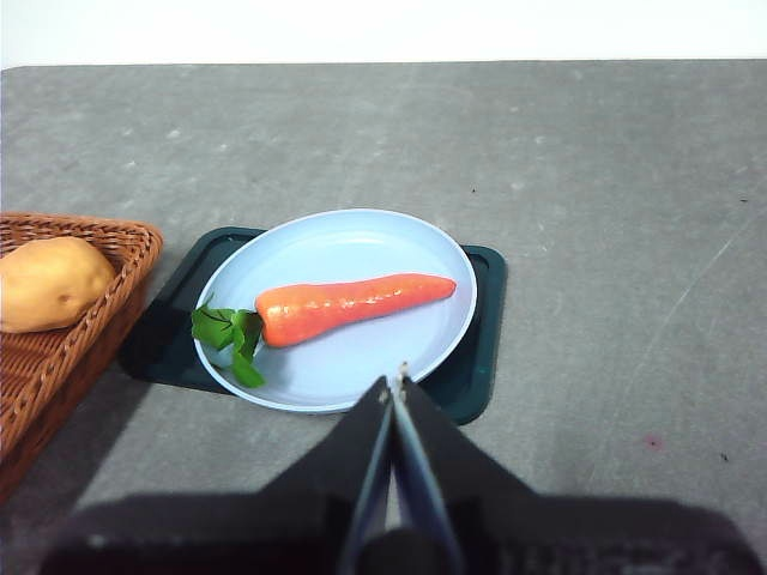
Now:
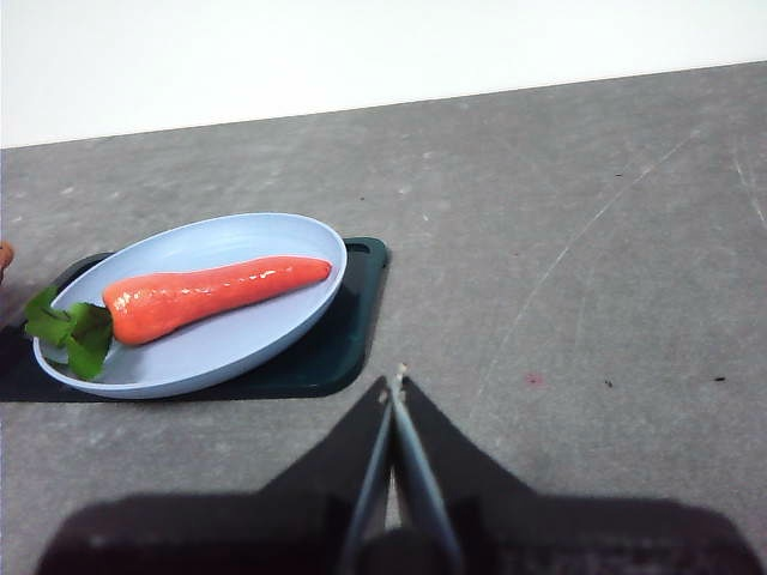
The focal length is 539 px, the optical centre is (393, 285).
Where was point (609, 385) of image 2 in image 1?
[725, 459]
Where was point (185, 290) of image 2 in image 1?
[326, 303]
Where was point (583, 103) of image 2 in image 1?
[708, 90]
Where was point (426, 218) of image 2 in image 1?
[541, 227]
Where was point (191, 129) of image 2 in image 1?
[286, 67]
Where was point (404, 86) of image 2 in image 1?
[514, 44]
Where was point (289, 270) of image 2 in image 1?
[419, 289]
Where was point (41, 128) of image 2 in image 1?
[135, 49]
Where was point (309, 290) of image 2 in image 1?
[433, 307]
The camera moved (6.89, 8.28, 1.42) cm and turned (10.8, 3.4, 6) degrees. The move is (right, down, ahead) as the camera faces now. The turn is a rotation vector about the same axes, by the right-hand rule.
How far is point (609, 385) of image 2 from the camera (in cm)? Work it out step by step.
In image 1: (725, 459)
Lens distortion: small
Without the rotation = (725, 459) rotated by (-10.8, -3.4, -6) degrees = (727, 534)
Shift in y = 534 - 385 = 149 px
Pixels from centre = 534 - 285 = 249 px
Depth = (focal length * move down - pixels from centre * move ahead) / shift = (539 * 8.28 - 249 * 1.42) / 149 = (4462.92 - 353.58) / 149 = 4109.34 / 149 = 27.6 cm
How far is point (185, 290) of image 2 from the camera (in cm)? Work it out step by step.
In image 1: (326, 303)
Lens distortion: small
Without the rotation = (326, 303) rotated by (-10.8, -3.4, -6) degrees = (299, 416)
Shift in y = 416 - 290 = 126 px
Pixels from centre = 416 - 285 = 131 px
Depth = (focal length * move down - pixels from centre * move ahead) / shift = (539 * 8.28 - 131 * 1.42) / 126 = (4462.92 - 186.02) / 126 = 4276.9 / 126 = 33.9 cm
